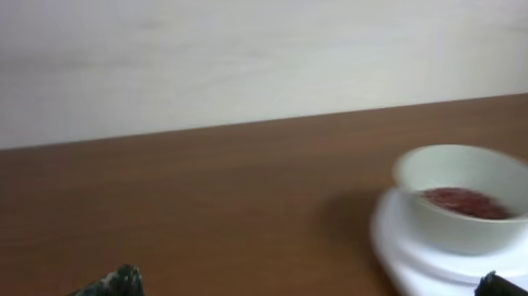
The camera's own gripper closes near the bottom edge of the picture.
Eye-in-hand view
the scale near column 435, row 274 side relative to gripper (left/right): Right.
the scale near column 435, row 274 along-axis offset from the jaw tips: 0.147 m.
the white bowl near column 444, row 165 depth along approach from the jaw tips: 0.249 m.
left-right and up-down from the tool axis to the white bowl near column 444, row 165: 0.128 m right and 0.084 m down.
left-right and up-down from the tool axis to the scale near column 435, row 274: 0.096 m right and 0.132 m down.
